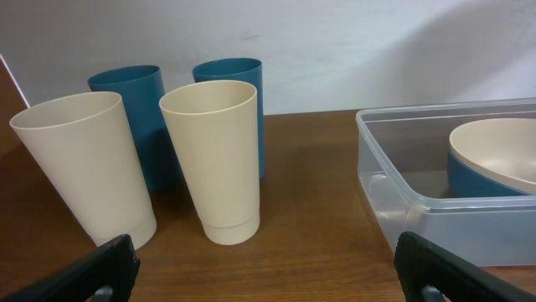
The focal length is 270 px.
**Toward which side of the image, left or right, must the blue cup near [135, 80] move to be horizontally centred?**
Right

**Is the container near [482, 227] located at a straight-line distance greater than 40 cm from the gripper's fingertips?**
No

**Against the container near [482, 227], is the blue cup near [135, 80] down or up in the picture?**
Up

